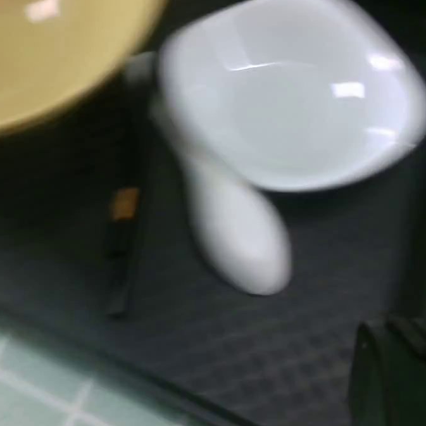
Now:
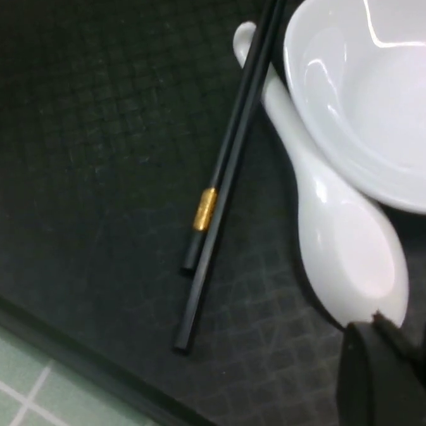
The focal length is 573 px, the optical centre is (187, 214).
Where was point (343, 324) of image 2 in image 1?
[239, 286]
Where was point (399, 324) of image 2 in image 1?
[283, 280]
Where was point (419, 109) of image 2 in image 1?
[296, 112]
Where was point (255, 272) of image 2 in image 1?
[171, 249]
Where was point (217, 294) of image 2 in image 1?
[141, 268]
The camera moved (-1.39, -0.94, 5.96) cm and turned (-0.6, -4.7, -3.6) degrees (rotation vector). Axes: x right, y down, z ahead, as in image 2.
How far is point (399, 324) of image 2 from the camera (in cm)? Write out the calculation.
Same point in image 1: (283, 280)
Lens distortion: small
Without the rotation = (283, 280) rotated by (0.6, 4.7, 3.6) degrees = (328, 282)
Disparity in x = 328 − 399 = -71 px
Pixels from centre = 328 − 187 = 141 px
Depth = (focal length × move right − pixels from centre × move ahead) / disparity = (573 × (-1.39) − 141 × 5.96) / (-71) = (-796.47 − 840.36) / (-71) = -1636.83 / (-71) = 23.1 cm
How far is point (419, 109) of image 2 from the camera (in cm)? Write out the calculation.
Same point in image 1: (296, 112)
Lens distortion: small
Without the rotation = (296, 112) rotated by (0.6, 4.7, 3.6) degrees = (352, 112)
Disparity in x = 352 − 419 = -67 px
Pixels from centre = 352 − 187 = 165 px
Depth = (focal length × move right − pixels from centre × move ahead) / disparity = (573 × (-1.39) − 165 × 5.96) / (-67) = (-796.47 − 983.4) / (-67) = -1779.87 / (-67) = 26.6 cm
